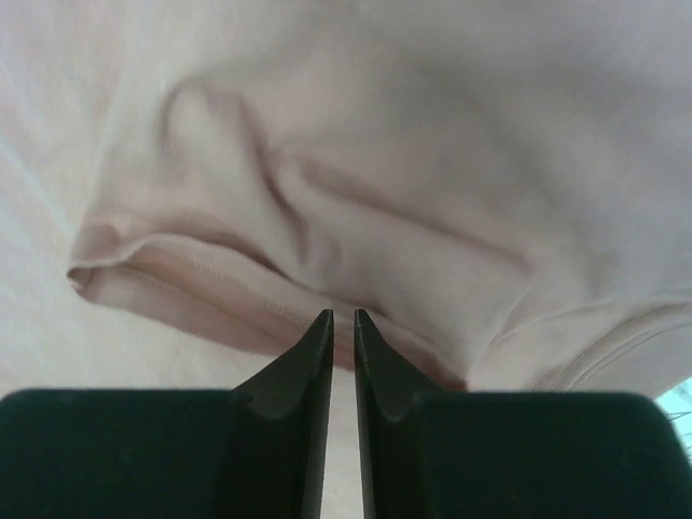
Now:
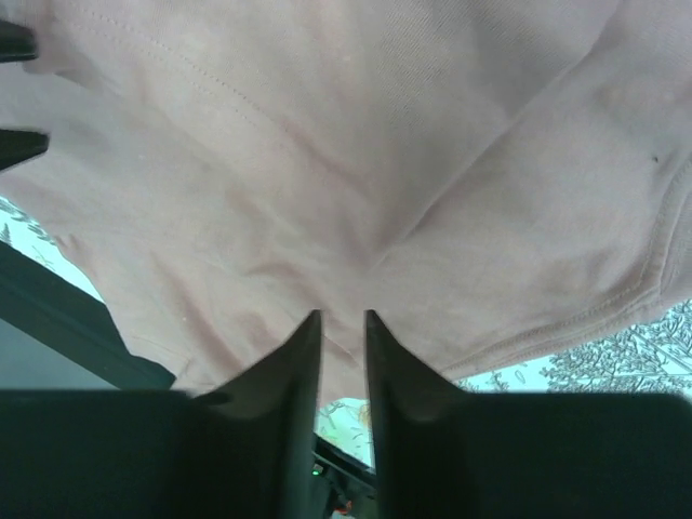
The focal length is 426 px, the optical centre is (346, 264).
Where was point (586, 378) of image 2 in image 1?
out of view
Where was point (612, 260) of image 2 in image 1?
hidden
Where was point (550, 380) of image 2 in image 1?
out of view
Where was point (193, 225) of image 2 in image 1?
hidden
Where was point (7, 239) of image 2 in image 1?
out of view
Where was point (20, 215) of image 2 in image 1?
out of view
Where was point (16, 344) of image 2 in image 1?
out of view
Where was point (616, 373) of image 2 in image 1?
out of view
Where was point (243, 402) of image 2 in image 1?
on the gripper
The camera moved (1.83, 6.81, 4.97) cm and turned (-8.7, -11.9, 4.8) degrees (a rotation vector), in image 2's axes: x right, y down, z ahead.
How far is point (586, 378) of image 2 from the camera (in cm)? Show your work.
Match in image 1: out of view, so can't triangulate
Estimated depth: about 19.1 cm
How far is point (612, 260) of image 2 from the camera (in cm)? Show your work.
Match in image 1: hidden, so can't triangulate
Estimated depth: about 15.3 cm
